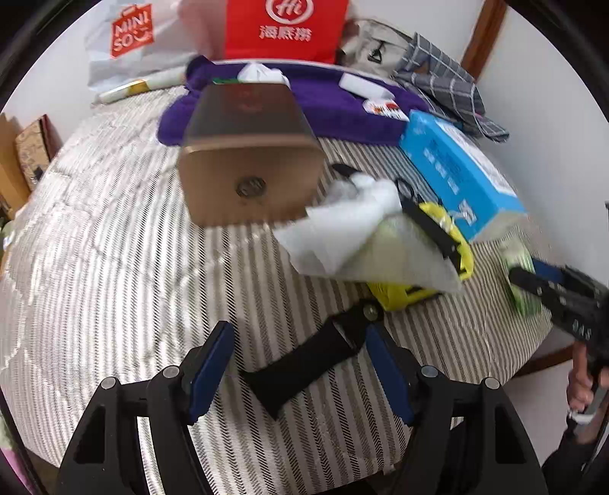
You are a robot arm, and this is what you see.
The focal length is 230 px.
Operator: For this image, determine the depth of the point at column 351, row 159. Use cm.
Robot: Looks like 21.7 centimeters.
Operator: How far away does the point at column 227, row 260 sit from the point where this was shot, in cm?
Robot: Roughly 14.2 centimeters from the viewpoint.
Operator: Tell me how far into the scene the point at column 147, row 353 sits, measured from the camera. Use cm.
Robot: About 10.6 centimeters.
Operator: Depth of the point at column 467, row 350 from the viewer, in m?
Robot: 0.138 meters.
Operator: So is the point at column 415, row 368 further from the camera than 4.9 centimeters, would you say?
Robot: Yes.
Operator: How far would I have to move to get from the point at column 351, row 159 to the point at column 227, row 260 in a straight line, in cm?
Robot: approx 16.1 centimeters
